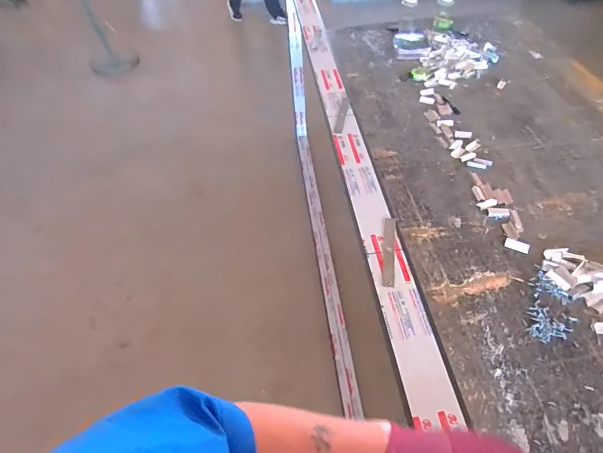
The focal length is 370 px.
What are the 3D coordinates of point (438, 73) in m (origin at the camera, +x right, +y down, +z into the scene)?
(0.667, -0.743, 1.733)

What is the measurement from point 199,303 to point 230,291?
0.150 meters

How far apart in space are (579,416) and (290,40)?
7.385ft

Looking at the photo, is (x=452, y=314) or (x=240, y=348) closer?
(x=452, y=314)

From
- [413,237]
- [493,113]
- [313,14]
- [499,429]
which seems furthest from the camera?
[493,113]

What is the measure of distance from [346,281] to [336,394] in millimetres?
568

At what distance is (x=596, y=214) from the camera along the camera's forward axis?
1159mm

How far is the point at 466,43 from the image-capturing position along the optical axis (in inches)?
74.66

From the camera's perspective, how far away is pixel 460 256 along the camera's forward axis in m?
1.072

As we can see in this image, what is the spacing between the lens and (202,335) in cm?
174.9

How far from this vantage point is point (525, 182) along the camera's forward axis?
1.250 meters

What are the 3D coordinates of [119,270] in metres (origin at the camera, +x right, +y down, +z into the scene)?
(-1.132, 0.277, 2.463)

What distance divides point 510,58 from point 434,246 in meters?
1.295

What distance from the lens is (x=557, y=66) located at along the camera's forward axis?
167.0cm

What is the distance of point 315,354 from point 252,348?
281mm

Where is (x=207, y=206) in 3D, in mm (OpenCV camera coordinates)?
(-585, -124, 2412)

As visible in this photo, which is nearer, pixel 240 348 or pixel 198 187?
pixel 240 348

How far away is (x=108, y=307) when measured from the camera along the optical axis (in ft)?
8.048

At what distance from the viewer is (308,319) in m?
1.730

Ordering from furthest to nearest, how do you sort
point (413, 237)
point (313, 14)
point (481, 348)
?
point (313, 14), point (413, 237), point (481, 348)

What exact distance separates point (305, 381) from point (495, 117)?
4.460 feet

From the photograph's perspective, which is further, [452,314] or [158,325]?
[158,325]

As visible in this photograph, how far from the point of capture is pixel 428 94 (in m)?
1.632
